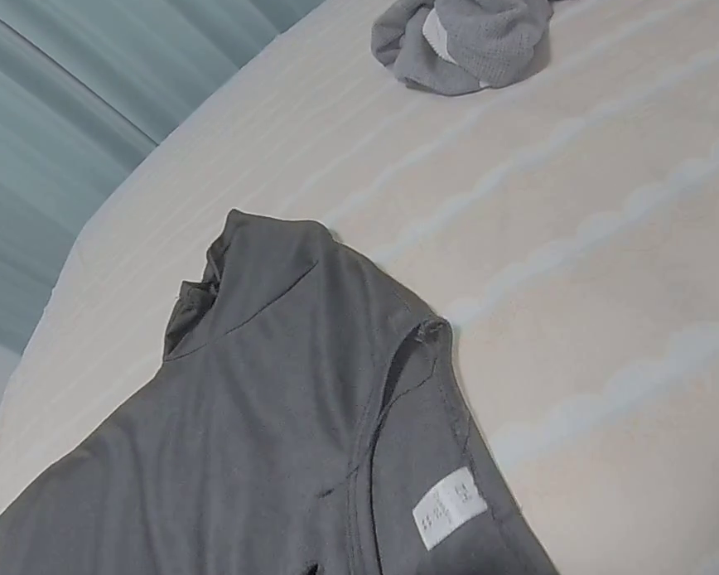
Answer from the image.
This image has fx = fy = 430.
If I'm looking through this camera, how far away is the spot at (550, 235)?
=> 22.6 cm
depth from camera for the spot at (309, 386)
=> 24.6 cm
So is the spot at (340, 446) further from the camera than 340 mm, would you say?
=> no
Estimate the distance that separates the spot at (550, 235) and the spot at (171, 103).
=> 153.8 cm
